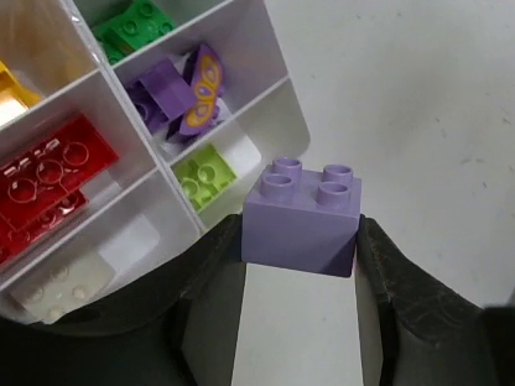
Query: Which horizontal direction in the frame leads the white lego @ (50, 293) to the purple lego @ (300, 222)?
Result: right
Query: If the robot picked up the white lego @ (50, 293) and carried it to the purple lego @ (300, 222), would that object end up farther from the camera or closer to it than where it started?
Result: closer
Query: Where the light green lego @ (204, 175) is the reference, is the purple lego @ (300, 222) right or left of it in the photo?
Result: right
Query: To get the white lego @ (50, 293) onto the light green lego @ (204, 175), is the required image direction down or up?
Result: up
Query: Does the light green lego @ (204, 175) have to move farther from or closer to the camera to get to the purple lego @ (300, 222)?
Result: closer
